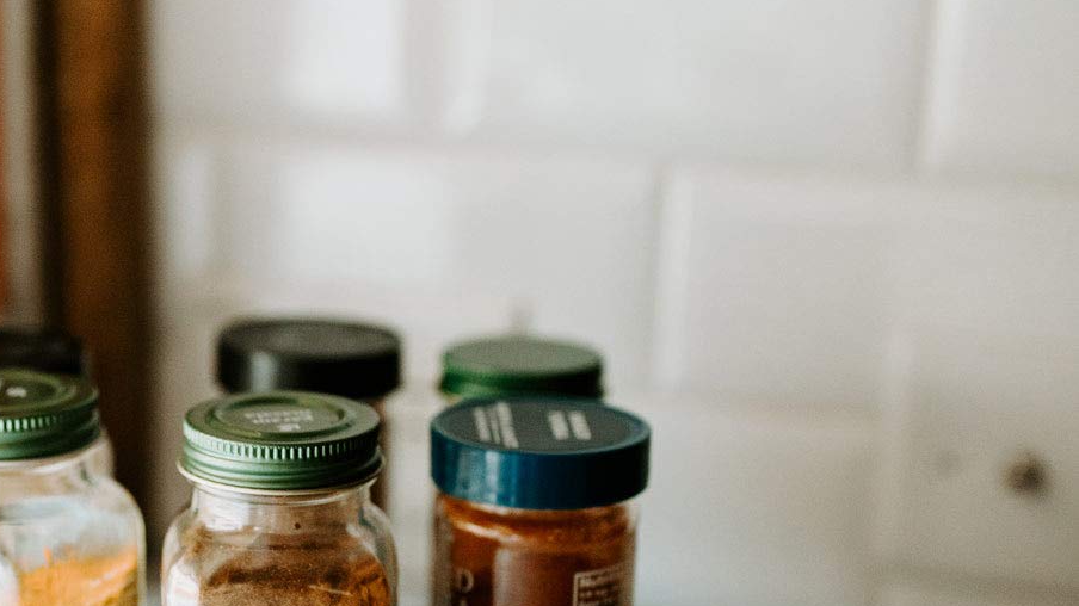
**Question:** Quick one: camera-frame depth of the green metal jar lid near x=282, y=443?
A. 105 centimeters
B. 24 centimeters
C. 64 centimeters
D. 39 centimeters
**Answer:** C. 64 centimeters

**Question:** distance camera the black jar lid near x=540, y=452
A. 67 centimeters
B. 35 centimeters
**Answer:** A. 67 centimeters

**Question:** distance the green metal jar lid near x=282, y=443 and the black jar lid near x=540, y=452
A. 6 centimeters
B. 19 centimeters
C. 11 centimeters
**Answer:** A. 6 centimeters

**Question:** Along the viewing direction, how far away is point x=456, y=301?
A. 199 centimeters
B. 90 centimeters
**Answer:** B. 90 centimeters

